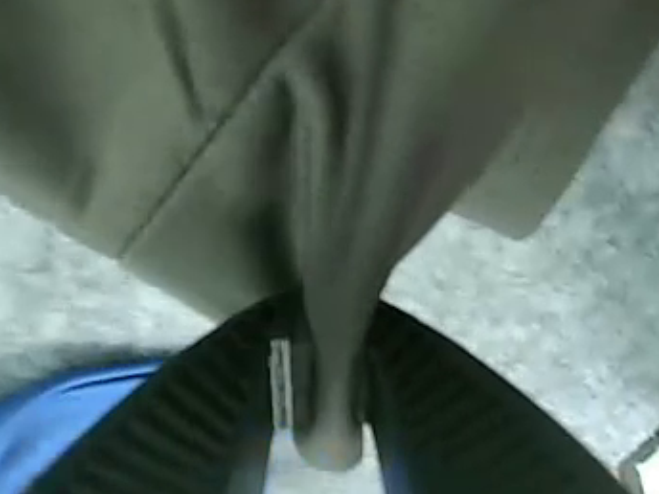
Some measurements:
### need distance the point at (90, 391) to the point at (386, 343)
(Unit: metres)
around 0.083 m

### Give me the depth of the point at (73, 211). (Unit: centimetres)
around 15.4 cm

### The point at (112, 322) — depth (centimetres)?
around 18.1 cm

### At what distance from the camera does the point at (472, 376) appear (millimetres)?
around 112 mm

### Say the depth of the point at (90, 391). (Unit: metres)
around 0.181 m

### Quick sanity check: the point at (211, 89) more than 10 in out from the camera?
no

